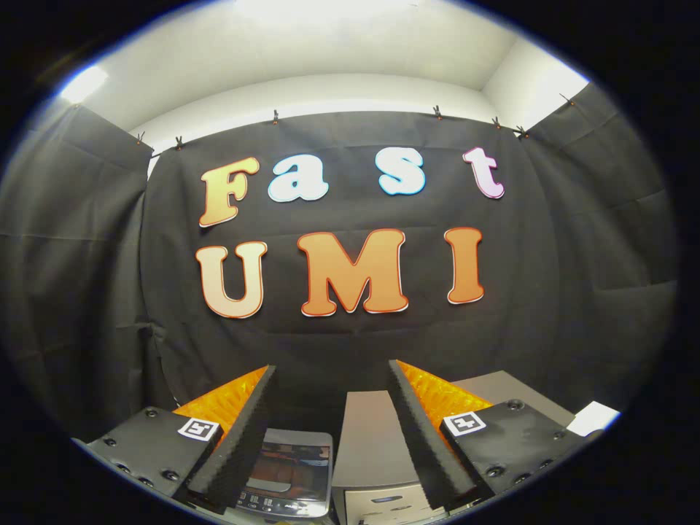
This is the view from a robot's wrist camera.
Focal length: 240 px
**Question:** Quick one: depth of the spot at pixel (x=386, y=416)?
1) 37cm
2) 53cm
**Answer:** 1

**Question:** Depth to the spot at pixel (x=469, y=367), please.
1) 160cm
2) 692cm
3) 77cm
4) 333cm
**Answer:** 3

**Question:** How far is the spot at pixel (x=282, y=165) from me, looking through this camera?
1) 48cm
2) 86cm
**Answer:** 2

